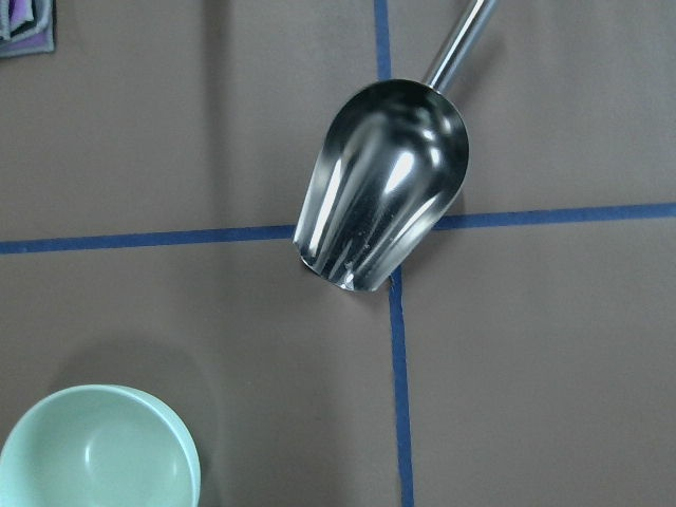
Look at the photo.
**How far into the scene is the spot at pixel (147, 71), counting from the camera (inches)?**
Roughly 15.1 inches

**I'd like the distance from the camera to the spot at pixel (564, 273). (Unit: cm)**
Roughly 34.9 centimetres

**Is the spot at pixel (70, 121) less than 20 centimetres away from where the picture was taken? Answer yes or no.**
No

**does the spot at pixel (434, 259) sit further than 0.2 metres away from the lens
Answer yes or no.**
Yes

